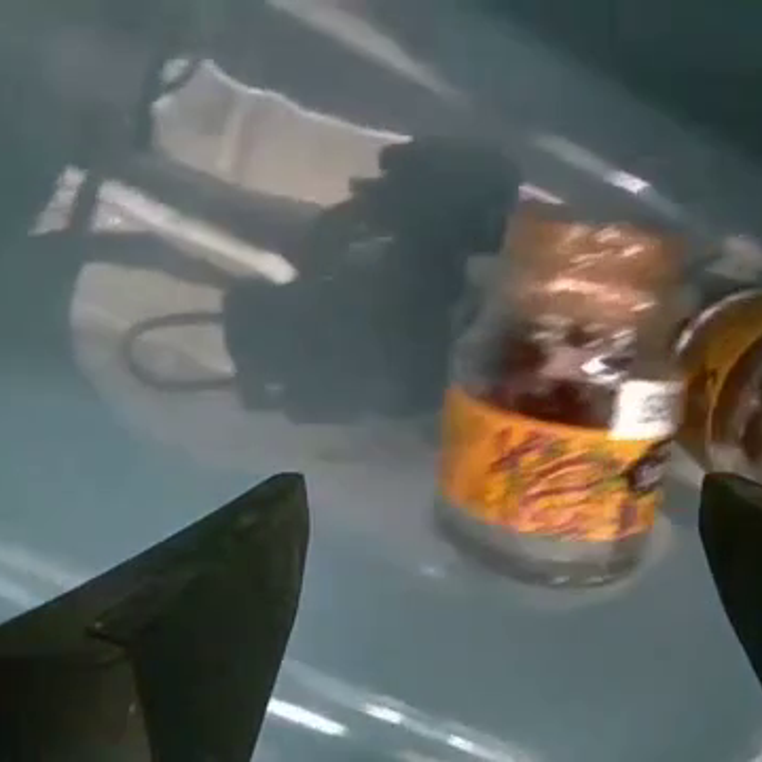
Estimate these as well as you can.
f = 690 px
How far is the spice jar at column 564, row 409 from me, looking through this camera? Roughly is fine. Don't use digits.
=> eleven centimetres
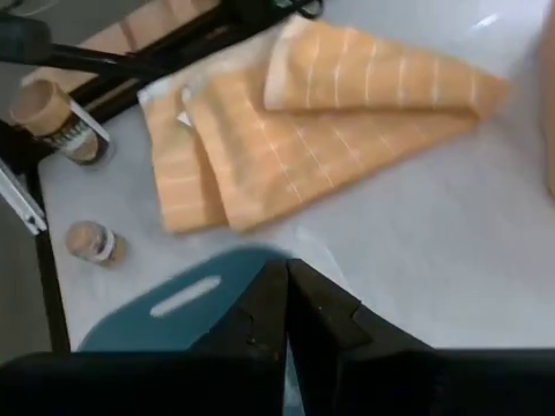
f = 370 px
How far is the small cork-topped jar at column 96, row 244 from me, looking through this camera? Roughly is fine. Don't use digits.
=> thirty-eight centimetres
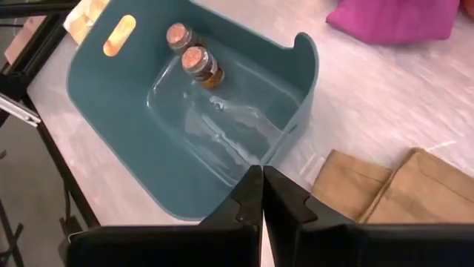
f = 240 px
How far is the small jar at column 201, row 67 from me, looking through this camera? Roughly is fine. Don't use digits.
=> thirty centimetres
